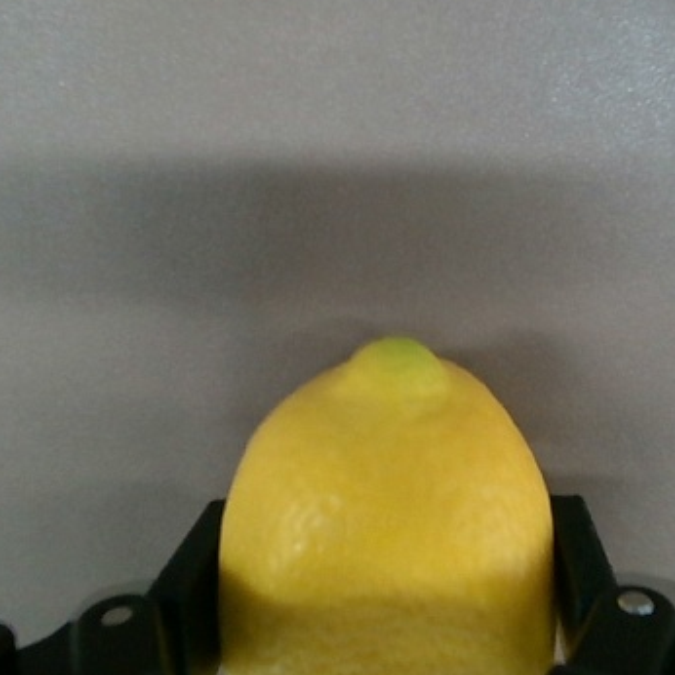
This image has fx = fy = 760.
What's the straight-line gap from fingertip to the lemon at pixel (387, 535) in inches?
I'd put it at 1.7 inches.
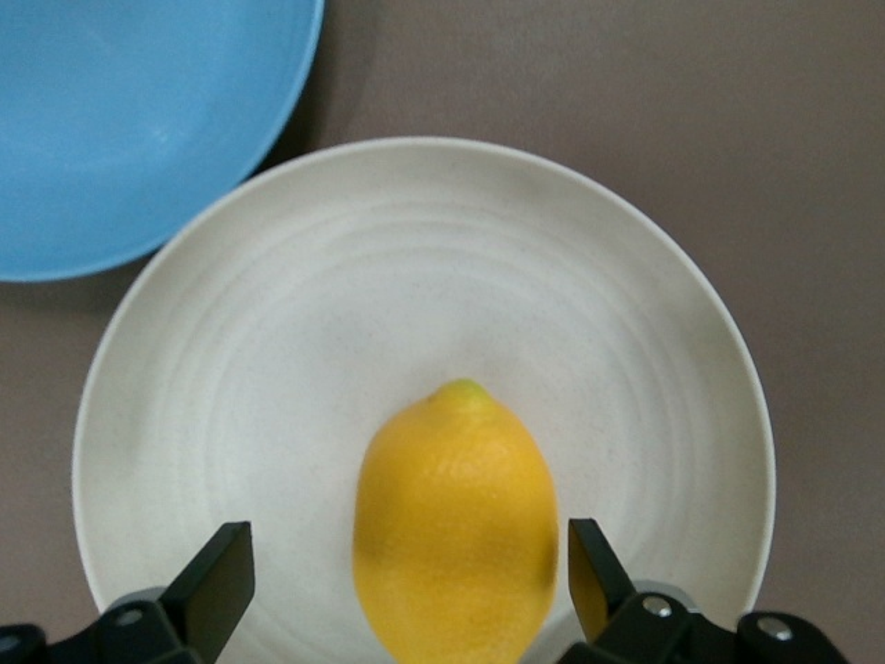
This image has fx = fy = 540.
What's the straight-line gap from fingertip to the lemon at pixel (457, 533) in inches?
I'd put it at 0.6 inches.
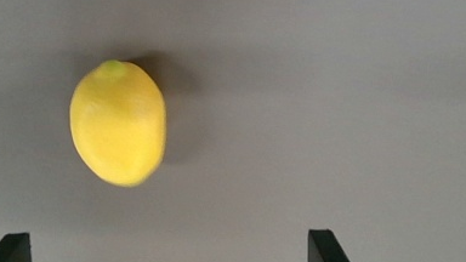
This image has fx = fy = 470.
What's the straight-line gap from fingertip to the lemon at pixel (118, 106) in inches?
I'd put it at 5.9 inches.
